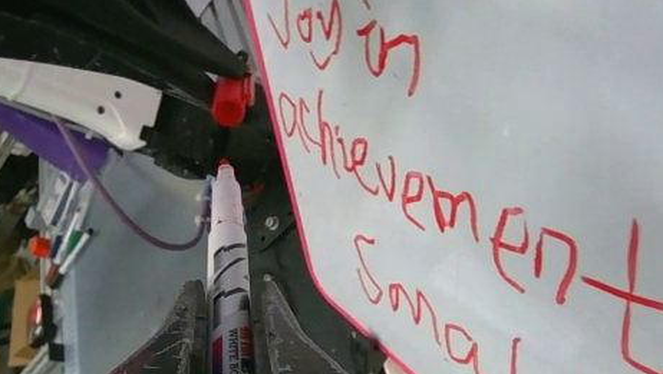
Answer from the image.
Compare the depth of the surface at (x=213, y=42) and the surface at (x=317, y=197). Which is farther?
the surface at (x=317, y=197)
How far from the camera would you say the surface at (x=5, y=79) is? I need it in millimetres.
461 millimetres
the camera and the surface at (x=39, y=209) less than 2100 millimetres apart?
yes
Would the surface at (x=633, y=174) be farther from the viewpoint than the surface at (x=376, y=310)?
no
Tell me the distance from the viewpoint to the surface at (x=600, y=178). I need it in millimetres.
214 millimetres
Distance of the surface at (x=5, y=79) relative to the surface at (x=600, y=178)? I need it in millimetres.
430 millimetres
